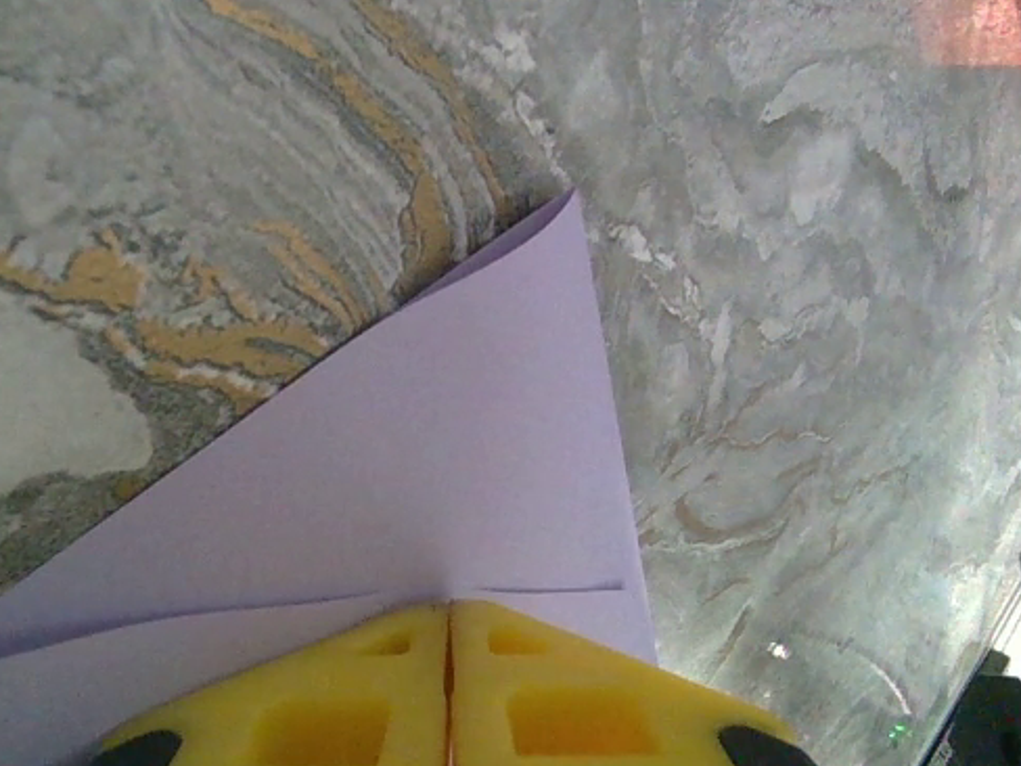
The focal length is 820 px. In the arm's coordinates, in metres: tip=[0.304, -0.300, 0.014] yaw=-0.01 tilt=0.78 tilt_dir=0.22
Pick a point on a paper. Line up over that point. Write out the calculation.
Paper: at (442, 463)
Where the gripper would land: (431, 640)
Offset right in the image ≈ -0.001 m
Offset up in the image ≈ 0.024 m
Image right, in the arm's axes = (cos(yaw), sin(yaw)) = (cos(-0.01), sin(-0.01)) = (1.000, -0.010)
Image up, in the arm's axes = (-sin(yaw), cos(yaw)) = (0.010, 1.000)
Move = offset right · image right + offset up · image up = -0.001 · (1.000, -0.010) + 0.024 · (0.010, 1.000) = (-0.001, 0.024) m
Goal = tip + move = (0.304, -0.300) + (-0.001, 0.024) = (0.303, -0.276) m
Length of the move = √((-0.001)² + 0.024²) = 0.024 m
Already lined up (within 0.02 m)? 0.024 ≥ 0.02, so no
